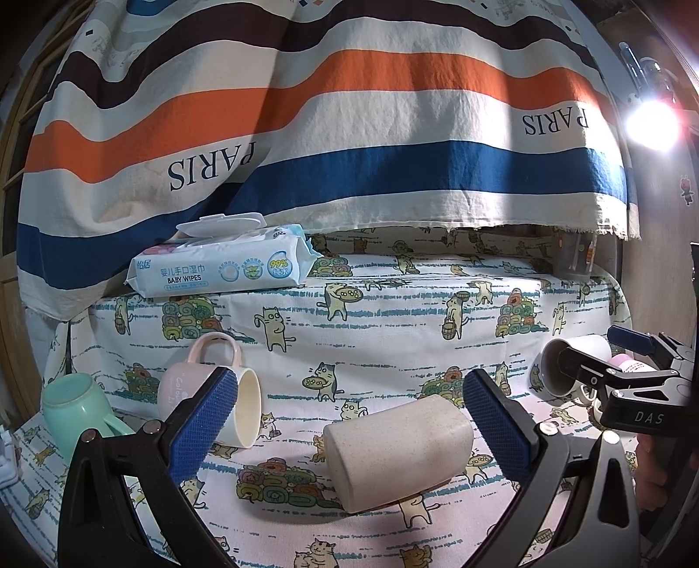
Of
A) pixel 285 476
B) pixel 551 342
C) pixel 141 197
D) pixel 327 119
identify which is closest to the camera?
pixel 285 476

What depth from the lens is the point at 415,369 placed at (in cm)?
29.1

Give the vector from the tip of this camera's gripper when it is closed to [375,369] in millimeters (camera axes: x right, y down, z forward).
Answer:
(31, 51, 157)

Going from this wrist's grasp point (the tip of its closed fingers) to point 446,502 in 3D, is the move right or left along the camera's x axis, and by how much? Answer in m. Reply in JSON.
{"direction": "right", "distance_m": 0.080}

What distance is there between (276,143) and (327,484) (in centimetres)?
37.0

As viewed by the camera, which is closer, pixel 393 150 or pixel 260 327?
pixel 260 327

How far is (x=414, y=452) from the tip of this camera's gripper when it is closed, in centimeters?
9.1

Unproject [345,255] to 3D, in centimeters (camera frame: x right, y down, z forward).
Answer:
(-0.3, -5.1, 37.5)

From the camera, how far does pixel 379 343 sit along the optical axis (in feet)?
0.92

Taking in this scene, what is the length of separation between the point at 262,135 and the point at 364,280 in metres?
0.23

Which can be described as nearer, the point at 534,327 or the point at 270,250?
the point at 270,250

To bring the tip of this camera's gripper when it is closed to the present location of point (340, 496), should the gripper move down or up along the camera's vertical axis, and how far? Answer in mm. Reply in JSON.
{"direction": "down", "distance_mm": 122}

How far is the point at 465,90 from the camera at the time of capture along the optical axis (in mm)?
250

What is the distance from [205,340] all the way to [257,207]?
0.17 metres

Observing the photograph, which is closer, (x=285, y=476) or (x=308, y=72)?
(x=285, y=476)

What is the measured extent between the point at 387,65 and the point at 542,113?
248mm

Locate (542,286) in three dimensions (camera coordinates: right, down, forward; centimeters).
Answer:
(26.8, -0.7, 29.9)

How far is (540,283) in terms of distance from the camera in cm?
30.0

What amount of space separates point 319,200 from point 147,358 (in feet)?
0.96

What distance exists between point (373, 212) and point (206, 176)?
0.21 meters

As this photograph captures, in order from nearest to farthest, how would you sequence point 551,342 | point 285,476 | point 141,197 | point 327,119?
point 285,476 → point 141,197 → point 327,119 → point 551,342

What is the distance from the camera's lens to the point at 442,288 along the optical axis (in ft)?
0.92

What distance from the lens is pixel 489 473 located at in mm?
177

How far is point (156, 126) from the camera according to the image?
0.18 m

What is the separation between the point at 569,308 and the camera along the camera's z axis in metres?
0.31

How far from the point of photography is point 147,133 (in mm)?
178

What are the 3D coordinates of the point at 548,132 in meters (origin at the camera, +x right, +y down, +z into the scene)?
(0.302, -0.240, 0.265)
